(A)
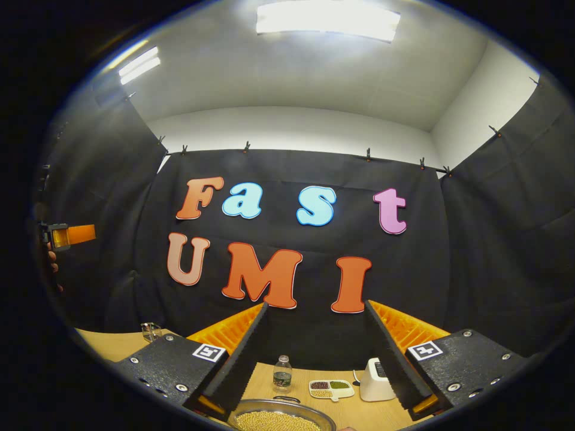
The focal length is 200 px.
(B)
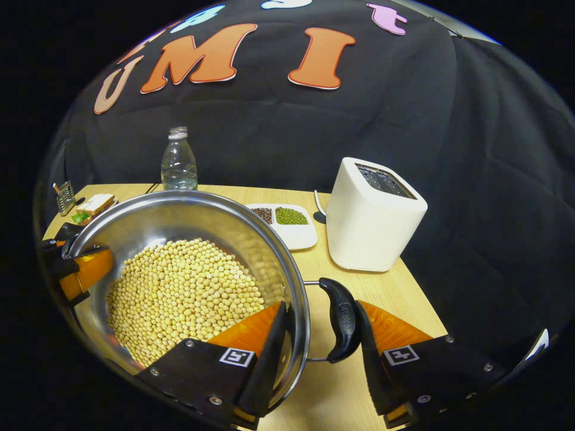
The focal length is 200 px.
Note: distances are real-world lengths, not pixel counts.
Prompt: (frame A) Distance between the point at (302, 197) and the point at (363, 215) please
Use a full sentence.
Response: The estimated distance from the point at (363, 215) to the point at (302, 197) is 27.6 centimeters.

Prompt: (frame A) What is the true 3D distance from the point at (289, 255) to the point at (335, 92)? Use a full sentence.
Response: The actual distance between the point at (289, 255) and the point at (335, 92) is close to 233.9 centimeters.

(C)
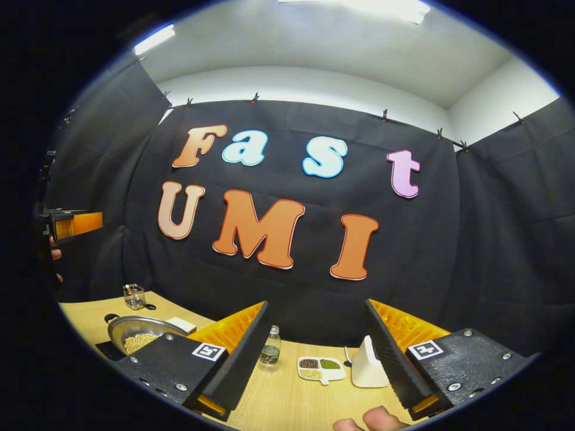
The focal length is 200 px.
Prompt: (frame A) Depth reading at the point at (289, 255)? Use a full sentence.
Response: Measured from the camera, the point at (289, 255) is 73.5 centimeters away.

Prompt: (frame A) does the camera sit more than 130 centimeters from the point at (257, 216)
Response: no

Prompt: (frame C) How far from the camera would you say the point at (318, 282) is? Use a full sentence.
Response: The depth of the point at (318, 282) is 65.9 centimeters.

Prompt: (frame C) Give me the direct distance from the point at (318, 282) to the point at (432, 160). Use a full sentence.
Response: The straight-line distance between the point at (318, 282) and the point at (432, 160) is 78.3 centimeters.

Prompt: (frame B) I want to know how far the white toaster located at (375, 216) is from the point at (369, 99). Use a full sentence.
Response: The estimated distance from the point at (369, 99) to the white toaster located at (375, 216) is 47.8 centimeters.

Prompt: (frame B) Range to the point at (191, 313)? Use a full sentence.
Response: The image puts the point at (191, 313) at a depth of 14.5 centimeters.

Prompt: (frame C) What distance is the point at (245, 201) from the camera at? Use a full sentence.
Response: The depth of the point at (245, 201) is 72.4 centimeters.

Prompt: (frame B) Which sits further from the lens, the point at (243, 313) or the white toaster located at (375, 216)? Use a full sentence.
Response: Seen from the camera, of the white toaster located at (375, 216) and the point at (243, 313) the further one is the white toaster located at (375, 216).

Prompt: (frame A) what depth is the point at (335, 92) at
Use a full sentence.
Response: The image puts the point at (335, 92) at a depth of 190.2 centimeters.

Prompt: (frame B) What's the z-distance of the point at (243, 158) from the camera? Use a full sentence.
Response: Seen from the camera, the point at (243, 158) lies at a depth of 58.5 centimeters.

